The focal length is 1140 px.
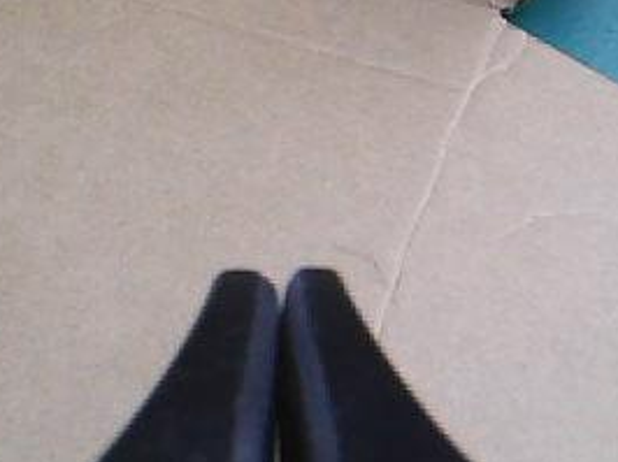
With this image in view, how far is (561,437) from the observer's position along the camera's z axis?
0.258 meters

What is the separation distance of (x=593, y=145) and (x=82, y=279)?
130 mm

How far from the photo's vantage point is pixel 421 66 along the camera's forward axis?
0.303m

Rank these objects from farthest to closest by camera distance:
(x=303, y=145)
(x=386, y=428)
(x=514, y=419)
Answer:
(x=303, y=145) > (x=514, y=419) > (x=386, y=428)

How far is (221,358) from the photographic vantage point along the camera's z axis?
10.0cm

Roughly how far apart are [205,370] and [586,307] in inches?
7.37

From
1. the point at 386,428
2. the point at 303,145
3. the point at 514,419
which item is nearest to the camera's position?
the point at 386,428

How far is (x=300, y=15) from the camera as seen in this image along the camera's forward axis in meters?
0.313

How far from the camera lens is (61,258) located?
0.282 m

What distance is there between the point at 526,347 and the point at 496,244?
26 mm

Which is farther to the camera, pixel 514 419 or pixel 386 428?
pixel 514 419

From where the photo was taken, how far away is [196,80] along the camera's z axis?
0.999 feet

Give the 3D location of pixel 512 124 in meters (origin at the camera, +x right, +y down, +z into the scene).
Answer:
(0.052, -0.027, 0.294)

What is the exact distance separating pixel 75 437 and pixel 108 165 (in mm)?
69

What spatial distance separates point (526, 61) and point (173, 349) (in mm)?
118

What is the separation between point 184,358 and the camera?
3.95 inches

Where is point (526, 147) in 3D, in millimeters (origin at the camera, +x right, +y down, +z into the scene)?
(54, -21, 290)

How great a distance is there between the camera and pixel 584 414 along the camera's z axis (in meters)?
0.260

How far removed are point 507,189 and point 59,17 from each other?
13.3cm

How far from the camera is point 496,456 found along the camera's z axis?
0.842 ft

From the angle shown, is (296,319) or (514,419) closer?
(296,319)

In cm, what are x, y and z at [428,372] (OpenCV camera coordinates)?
(2.6, 3.1, 26.5)

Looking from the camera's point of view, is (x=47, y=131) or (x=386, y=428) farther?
(x=47, y=131)
